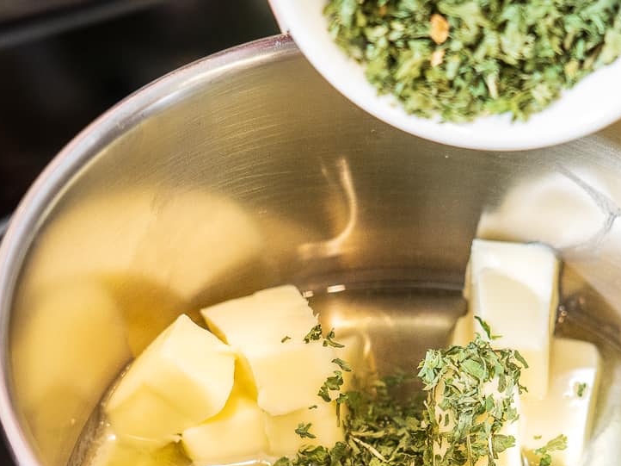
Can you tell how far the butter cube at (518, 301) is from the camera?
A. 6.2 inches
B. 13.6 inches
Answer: B.
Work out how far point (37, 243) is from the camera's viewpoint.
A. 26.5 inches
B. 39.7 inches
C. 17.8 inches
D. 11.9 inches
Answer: D.
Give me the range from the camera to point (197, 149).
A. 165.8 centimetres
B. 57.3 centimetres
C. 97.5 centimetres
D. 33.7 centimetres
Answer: D.
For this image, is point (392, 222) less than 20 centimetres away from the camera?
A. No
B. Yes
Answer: A.
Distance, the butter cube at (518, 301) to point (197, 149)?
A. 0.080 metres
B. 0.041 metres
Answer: A.
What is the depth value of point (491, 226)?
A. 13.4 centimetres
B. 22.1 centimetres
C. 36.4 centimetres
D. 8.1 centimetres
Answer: C.
